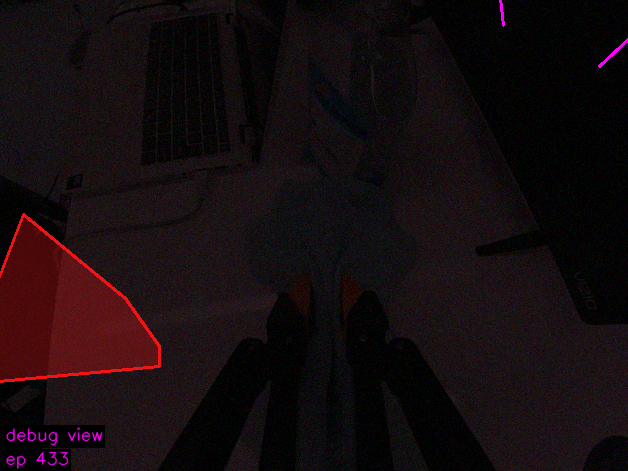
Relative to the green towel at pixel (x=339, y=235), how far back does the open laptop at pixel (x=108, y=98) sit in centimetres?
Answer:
The depth gap between the green towel at pixel (x=339, y=235) and the farther open laptop at pixel (x=108, y=98) is 12.1 cm.
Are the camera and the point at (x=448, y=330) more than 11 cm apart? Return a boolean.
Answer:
true
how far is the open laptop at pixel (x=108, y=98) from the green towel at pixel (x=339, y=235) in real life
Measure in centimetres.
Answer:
A straight line from the green towel at pixel (x=339, y=235) to the open laptop at pixel (x=108, y=98) would be 36.9 cm long.
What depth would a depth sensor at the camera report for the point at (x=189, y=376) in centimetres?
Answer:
The point at (x=189, y=376) has a depth from the camera of 21.1 cm.
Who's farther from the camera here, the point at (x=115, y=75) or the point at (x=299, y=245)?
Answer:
Of the two, the point at (x=115, y=75) and the point at (x=299, y=245), the farther is the point at (x=115, y=75).
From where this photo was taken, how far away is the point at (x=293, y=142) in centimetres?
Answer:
In this image, the depth of the point at (x=293, y=142) is roughly 30.1 cm.
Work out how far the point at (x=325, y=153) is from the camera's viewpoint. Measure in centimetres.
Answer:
The picture puts the point at (x=325, y=153) at a depth of 23.6 cm.
